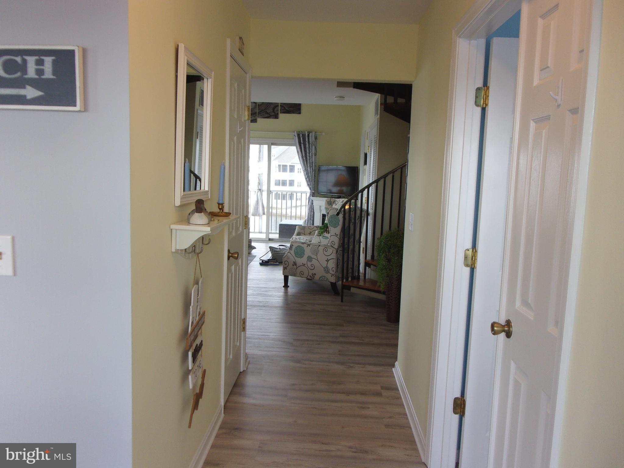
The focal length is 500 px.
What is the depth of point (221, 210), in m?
2.270
